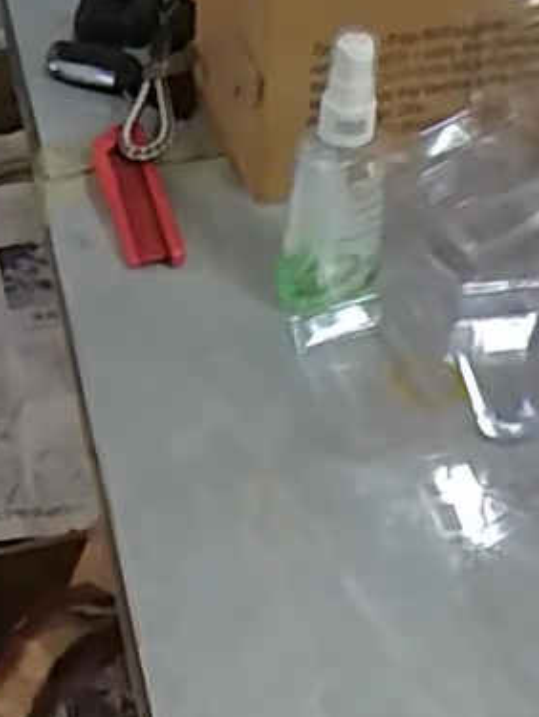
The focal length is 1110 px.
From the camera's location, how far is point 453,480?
17.90 inches

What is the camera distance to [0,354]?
1.000 m

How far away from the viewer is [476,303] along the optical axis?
0.524m

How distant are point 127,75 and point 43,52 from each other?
0.057 m

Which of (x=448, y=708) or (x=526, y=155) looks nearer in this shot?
(x=448, y=708)

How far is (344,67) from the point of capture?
451 millimetres

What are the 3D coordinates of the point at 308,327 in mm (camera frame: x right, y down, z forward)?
(17, -14, 514)

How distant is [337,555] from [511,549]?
0.067m

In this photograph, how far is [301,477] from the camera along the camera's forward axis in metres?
0.459

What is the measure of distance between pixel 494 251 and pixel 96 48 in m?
0.296

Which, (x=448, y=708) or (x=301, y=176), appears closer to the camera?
(x=448, y=708)

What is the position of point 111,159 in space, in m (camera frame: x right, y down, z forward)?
(-0.087, -0.110, 0.605)

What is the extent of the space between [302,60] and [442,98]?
80 millimetres

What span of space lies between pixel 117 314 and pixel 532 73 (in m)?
0.253

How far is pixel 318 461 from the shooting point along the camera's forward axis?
465 millimetres

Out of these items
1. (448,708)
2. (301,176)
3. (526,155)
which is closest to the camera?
(448,708)

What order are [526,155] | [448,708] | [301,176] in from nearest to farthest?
1. [448,708]
2. [301,176]
3. [526,155]

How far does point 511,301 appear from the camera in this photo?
0.530m

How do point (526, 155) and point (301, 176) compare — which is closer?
point (301, 176)

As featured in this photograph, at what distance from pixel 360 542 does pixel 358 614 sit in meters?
0.032

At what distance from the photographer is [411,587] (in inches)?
16.61

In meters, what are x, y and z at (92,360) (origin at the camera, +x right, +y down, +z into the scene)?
(-0.080, 0.001, 0.500)

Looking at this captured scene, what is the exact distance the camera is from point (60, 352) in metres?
1.004
